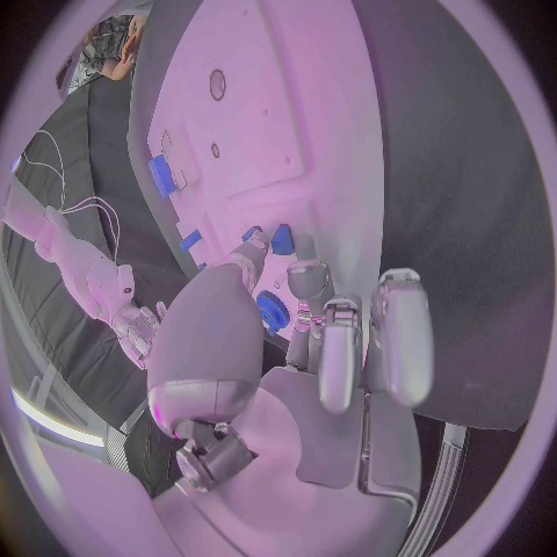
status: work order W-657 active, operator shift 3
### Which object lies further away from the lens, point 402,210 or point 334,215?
Point 334,215

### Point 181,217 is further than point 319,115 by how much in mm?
219 millimetres

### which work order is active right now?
the active work order is W-657.

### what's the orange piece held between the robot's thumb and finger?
the piece at the fingertips is blue, not orange.

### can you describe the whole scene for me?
a grey robotic hand fills the lower middle of a round, wide-angle view, with its fingertips near small blue parts on a pale board. a second robot arm rests over dark fabric on the left, with thin white cables near it. part of a person's hand shows in the top left corner.

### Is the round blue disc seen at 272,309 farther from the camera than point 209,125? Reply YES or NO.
YES

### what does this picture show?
a robot hand is reaching over a pale pinkish board with several blue parts on it, with another robot arm off to the left.

